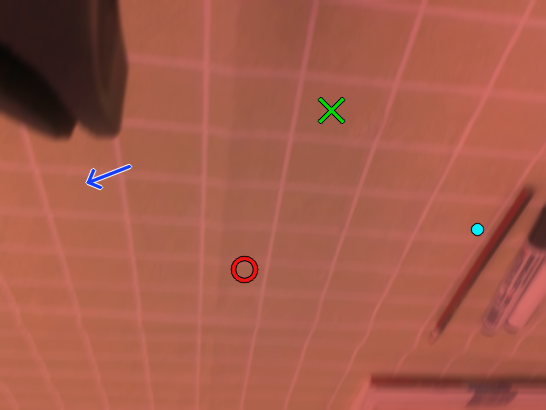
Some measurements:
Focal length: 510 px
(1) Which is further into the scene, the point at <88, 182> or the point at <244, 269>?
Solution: the point at <244, 269>
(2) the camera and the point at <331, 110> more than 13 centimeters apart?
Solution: yes
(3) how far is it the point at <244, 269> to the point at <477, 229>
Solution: approximately 16.5 centimeters
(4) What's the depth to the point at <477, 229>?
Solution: approximately 34.9 centimeters
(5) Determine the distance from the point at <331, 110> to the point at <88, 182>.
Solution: approximately 15.0 centimeters
